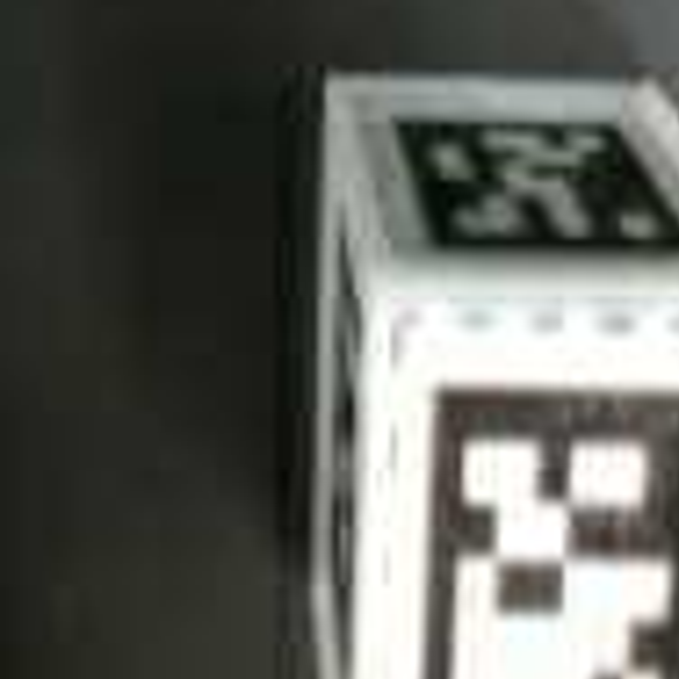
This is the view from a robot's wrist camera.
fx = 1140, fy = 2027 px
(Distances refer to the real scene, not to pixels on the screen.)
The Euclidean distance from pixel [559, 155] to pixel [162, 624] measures 1.8 in.
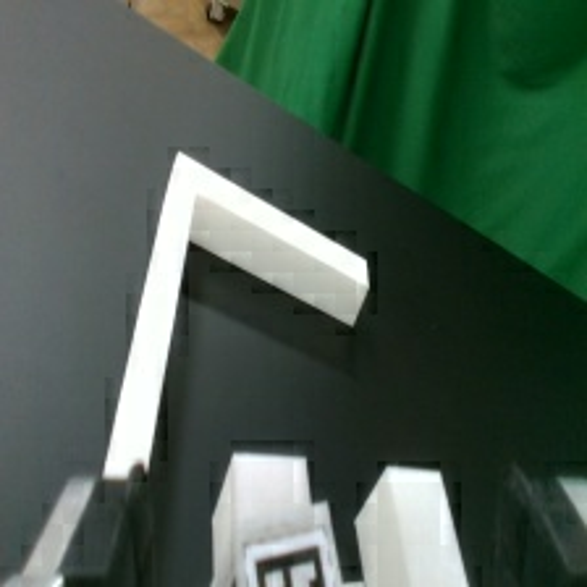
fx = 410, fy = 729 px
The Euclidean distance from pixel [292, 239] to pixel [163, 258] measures 4.2 in.
